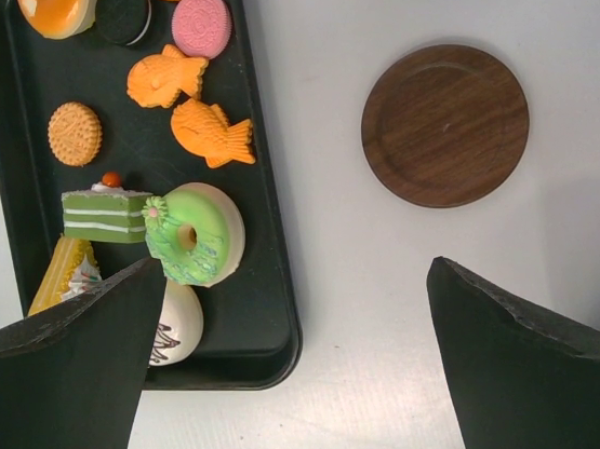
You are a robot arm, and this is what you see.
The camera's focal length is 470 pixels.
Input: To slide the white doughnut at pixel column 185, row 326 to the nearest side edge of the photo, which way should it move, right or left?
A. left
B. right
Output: A. left
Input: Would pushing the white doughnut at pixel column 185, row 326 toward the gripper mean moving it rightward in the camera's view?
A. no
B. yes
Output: B. yes
